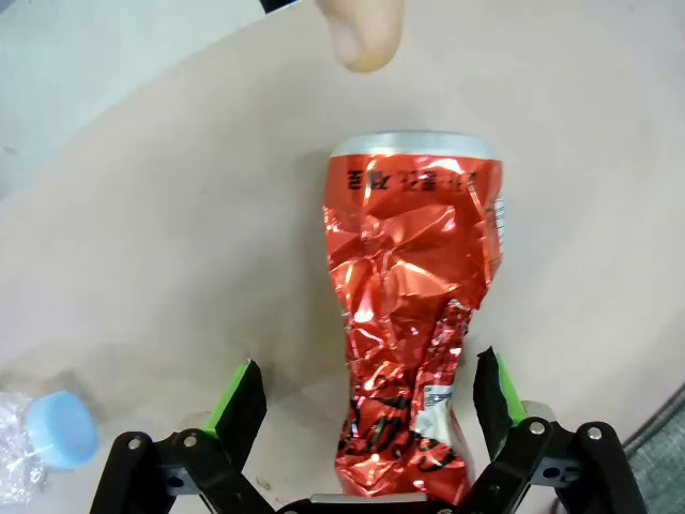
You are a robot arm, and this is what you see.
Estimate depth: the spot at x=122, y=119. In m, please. 0.122
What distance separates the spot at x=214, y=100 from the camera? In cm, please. 12.5
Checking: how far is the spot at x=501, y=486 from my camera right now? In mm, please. 75
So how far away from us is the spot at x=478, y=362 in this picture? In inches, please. 5.6
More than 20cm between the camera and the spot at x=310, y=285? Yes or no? No.
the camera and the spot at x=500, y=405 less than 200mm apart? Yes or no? Yes.
